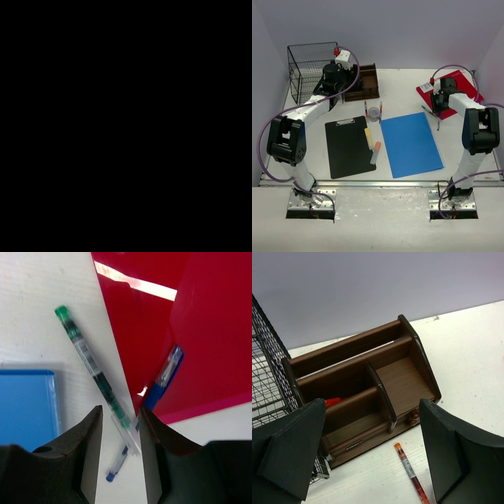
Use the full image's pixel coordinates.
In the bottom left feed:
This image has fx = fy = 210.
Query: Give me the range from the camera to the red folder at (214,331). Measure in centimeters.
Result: Its depth is about 17.6 cm.
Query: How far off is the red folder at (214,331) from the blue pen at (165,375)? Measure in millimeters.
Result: approx 57 mm
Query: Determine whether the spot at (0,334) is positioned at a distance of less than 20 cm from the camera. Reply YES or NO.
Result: YES
